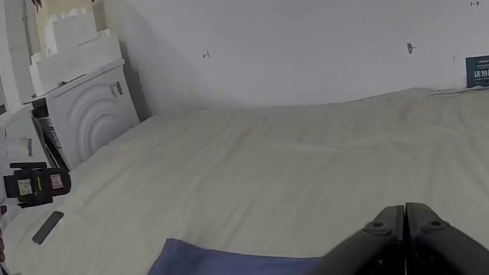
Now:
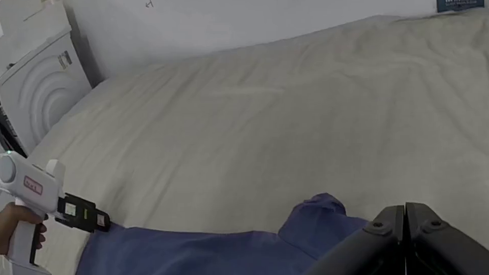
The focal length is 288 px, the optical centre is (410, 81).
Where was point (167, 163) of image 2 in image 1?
[240, 202]
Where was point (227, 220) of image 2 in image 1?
[302, 249]
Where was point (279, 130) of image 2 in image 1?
[340, 183]
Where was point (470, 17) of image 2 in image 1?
out of view
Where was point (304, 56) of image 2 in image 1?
[353, 122]
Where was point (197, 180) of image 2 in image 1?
[271, 218]
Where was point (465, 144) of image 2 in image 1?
[487, 200]
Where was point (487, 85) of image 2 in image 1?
out of view
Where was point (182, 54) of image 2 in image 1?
[234, 104]
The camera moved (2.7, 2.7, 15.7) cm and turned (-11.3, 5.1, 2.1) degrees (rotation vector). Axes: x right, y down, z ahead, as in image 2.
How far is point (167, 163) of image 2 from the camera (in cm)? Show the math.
Match in image 1: (240, 202)
Lens distortion: too large to triangulate
Depth: about 41.2 cm
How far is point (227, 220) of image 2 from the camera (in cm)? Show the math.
Match in image 1: (302, 249)
Lens distortion: too large to triangulate
Depth: about 32.0 cm
